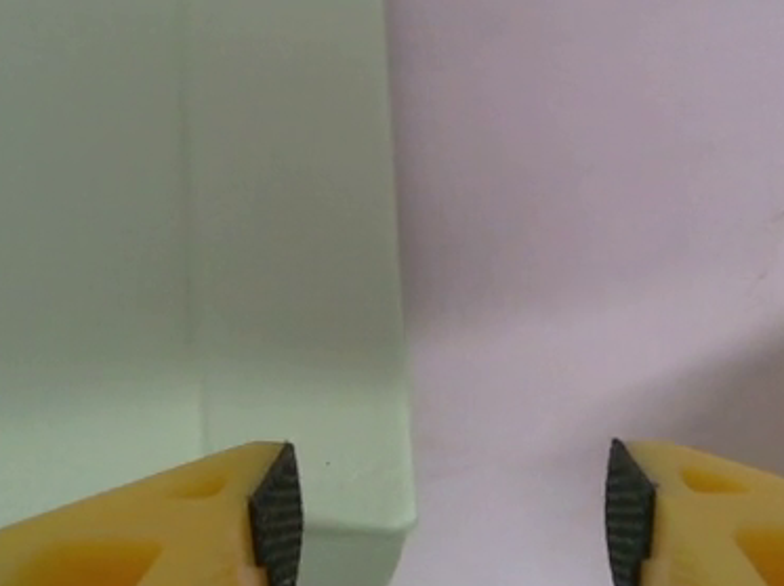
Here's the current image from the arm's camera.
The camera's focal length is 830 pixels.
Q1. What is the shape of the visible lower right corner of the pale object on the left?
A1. Slightly rounded

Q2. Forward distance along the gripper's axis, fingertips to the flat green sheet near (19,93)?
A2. 80 millimetres.

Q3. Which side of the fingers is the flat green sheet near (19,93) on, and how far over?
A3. Left: 83 millimetres.

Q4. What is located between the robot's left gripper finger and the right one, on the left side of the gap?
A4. The edge of a pale green object

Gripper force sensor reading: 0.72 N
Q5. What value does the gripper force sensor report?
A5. The gripper force sensor reports 0.72 N.

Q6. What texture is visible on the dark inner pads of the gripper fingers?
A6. A ridged, bumpy texture

